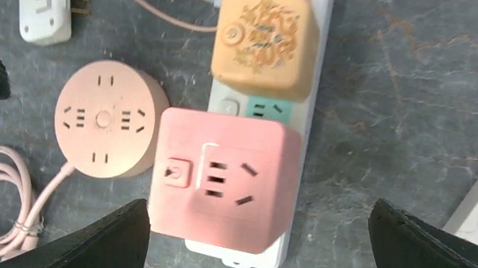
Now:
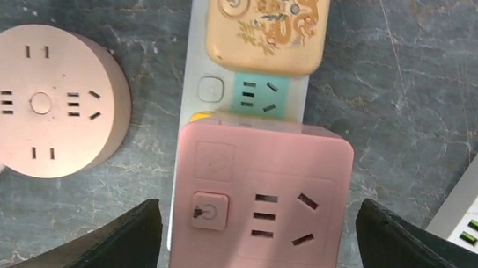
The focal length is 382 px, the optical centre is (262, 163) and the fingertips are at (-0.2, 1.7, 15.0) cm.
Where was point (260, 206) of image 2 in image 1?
[214, 172]
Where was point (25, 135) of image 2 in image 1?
[89, 143]
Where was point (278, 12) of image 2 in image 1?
[265, 41]
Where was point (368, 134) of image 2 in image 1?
[369, 156]
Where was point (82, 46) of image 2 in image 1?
[136, 76]
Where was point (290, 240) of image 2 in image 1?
[236, 200]
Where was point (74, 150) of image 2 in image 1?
[122, 156]
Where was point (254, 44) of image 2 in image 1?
[246, 65]
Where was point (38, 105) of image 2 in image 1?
[101, 120]
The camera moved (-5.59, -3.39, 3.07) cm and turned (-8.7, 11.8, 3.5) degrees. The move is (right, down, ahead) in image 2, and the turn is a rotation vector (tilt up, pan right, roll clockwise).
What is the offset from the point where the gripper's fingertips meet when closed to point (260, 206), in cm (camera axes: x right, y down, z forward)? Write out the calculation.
Same point in image 1: (214, 172)
Lens distortion: small
Corrected for the turn = (214, 172) rotated by (8.7, -11.8, -3.5) degrees = (129, 118)
Shift in x = 129 - 260 = -131 px
Pixels from centre = 129 - 262 = -133 px
Depth = (focal length · move right - pixels from centre · move ahead) / shift = (382 · (-5.59) - (-133) · 3.07) / (-131) = (-2135.38 - (-408.31)) / (-131) = -1727.07 / (-131) = 13.2 cm
Right of the camera = (x - centre x) · depth / focal length = (260 - 262) · 13.2 / 382 = -0.1 cm
Down from the camera = (y - centre y) · depth / focal length = (206 - 163) · 13.2 / 382 = 1.5 cm
Offset = (right, down, depth) - fingertips = (-0.1, 1.5, 13.2) - (-0.2, 1.7, 15.0) = (0.1, -0.2, -1.8) cm
Would closing now pinch that exact spot? maybe
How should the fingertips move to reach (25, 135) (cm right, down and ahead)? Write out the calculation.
Same point in image 1: (89, 143)
Lens distortion: small
Corrected for the turn = (89, 143) rotated by (8.7, -11.8, -3.5) degrees = (-25, 92)
Shift in x = -25 - 25 = -50 px
Pixels from centre = -25 - 262 = -287 px
Depth = (focal length · move right - pixels from centre · move ahead) / shift = (382 · (-5.59) - (-287) · 3.07) / (-50) = (-2135.38 - (-881.09)) / (-50) = -1254.29 / (-50) = 25.1 cm
Right of the camera ≈ -15.8 cm
Down from the camera ≈ -1.9 cm
Offset = (right, down, depth) - fingertips = (-15.8, -1.9, 25.1) - (-0.2, 1.7, 15.0) = (-15.6, -3.6, 10.1) cm
Would closing now pinch that exact spot? no
